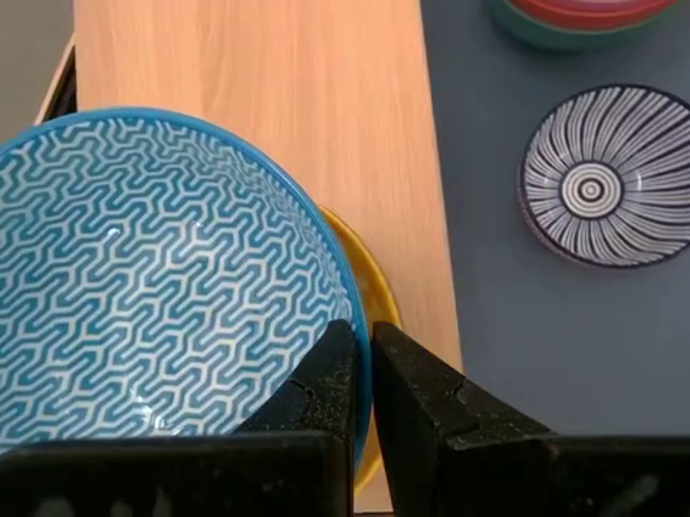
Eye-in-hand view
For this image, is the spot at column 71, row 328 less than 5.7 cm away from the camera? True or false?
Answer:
false
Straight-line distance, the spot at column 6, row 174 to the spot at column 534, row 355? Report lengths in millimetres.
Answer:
354 mm
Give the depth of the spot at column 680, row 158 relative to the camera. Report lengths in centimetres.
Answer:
33.3 cm
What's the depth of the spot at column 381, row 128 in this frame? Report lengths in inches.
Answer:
9.1 in
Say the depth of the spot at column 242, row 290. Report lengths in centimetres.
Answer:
12.6 cm
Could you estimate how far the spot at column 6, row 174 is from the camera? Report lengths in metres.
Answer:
0.109 m
